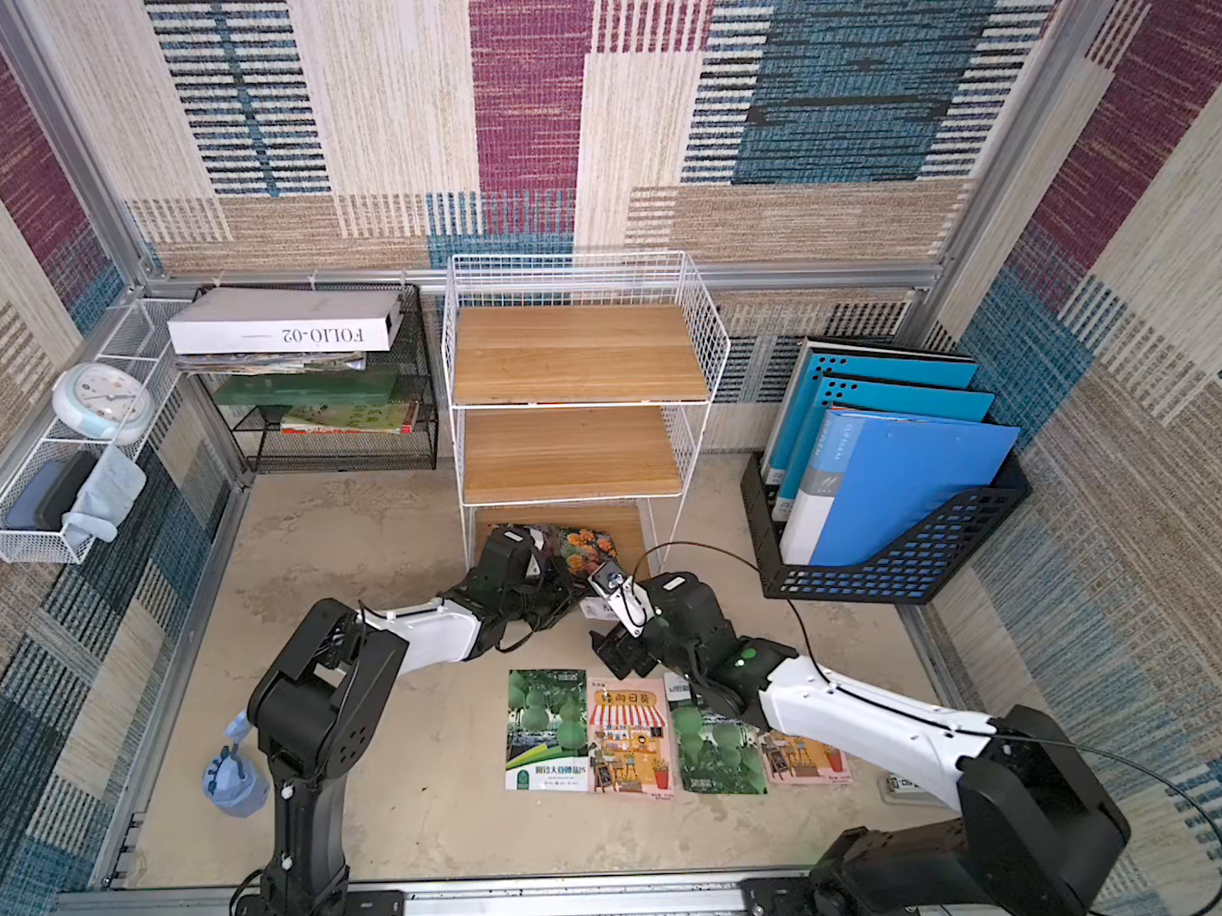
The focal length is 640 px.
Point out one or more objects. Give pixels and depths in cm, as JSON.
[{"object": "red green book", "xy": [379, 417], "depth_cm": 102.8}, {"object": "dark blue case", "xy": [50, 490], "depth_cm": 66.5}, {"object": "blue folder front", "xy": [873, 481], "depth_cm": 88.9}, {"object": "green book in tray", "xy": [373, 387], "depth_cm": 103.3}, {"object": "white round clock", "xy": [102, 401], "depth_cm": 76.0}, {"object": "black file holder", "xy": [915, 562], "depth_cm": 94.0}]
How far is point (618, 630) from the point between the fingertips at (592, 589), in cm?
17.1
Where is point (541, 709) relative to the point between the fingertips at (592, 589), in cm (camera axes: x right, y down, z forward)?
-7.7, 16.8, -3.2
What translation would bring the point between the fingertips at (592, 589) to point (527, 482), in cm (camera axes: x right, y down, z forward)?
-9.8, -15.5, -7.6
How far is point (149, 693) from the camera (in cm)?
96.9
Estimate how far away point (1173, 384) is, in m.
0.644
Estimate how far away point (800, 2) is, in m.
0.712
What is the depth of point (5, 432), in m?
0.711
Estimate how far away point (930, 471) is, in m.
0.874
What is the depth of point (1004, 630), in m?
0.886
